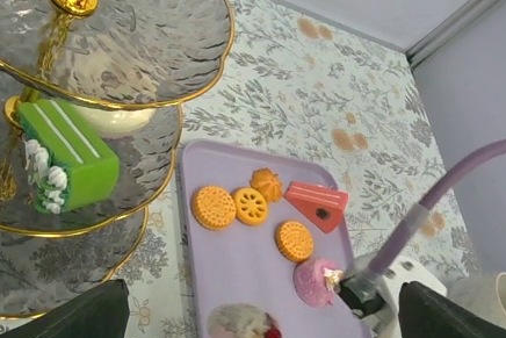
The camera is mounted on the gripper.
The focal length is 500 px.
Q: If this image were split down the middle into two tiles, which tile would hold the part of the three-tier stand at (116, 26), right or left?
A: left
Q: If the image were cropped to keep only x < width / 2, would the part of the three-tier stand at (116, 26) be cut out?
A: no
